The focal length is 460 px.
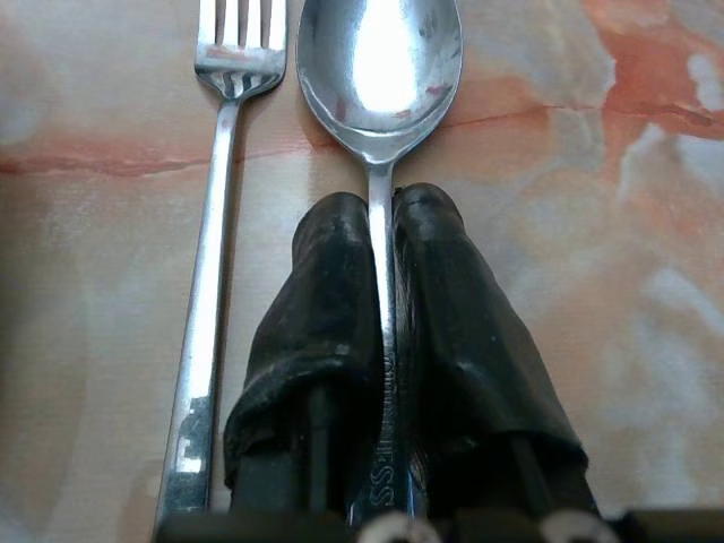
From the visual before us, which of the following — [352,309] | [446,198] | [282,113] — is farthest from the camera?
[282,113]

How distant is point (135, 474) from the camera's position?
80mm

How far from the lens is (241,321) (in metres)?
0.089

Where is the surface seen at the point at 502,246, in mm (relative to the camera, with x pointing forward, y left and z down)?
(107, -34, -5)

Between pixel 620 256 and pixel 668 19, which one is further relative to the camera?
pixel 668 19

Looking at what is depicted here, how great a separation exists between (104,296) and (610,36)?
15.3 centimetres

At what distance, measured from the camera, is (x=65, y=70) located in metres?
0.113

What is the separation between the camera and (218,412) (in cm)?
8.4

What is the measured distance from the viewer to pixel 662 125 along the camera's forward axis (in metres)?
0.124

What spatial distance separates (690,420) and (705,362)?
1.3 centimetres

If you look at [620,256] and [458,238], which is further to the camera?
[620,256]

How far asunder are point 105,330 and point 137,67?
0.068 meters

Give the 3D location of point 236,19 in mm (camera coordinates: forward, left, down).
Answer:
(116, 30, -63)

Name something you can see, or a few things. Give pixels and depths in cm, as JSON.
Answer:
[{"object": "fork", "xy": [216, 227], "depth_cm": 9.5}, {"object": "spoon bowl", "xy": [380, 68], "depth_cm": 10.8}]

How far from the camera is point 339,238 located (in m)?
0.074

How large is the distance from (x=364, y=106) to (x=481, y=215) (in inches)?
1.49

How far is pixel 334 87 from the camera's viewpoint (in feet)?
0.354

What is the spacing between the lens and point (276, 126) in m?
0.111
